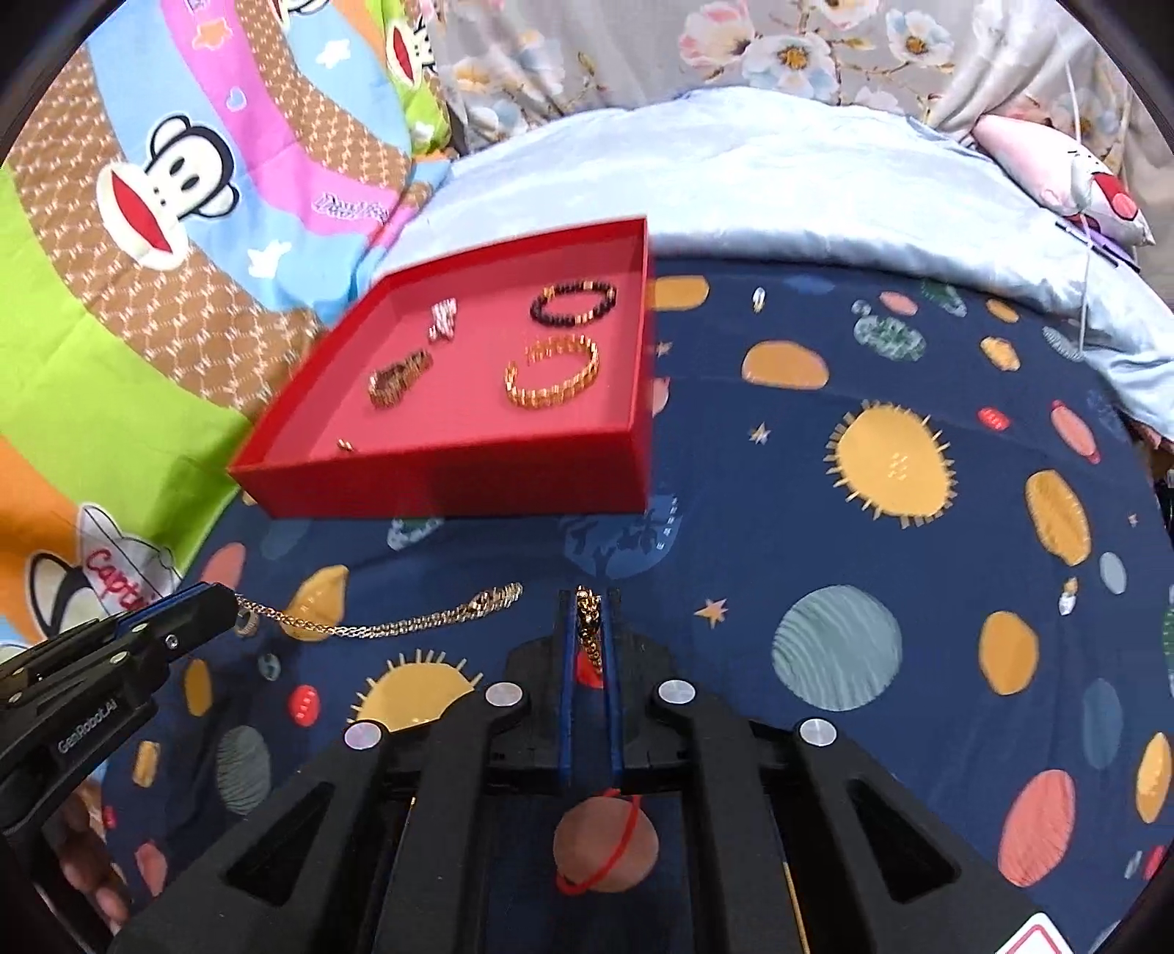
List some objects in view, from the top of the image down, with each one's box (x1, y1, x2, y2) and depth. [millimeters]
red box: [229, 219, 655, 518], 168 mm
black beaded bracelet: [531, 280, 616, 327], 311 mm
silver hair clip: [428, 299, 456, 343], 338 mm
gold bracelet: [505, 335, 599, 409], 247 mm
gold ring: [368, 349, 433, 408], 288 mm

